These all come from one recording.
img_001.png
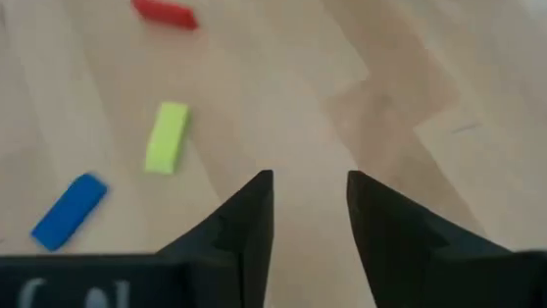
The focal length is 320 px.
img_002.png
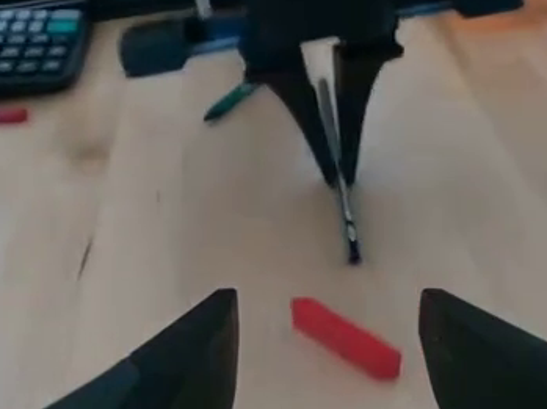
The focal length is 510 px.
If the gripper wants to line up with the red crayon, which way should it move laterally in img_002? right
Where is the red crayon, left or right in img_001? left
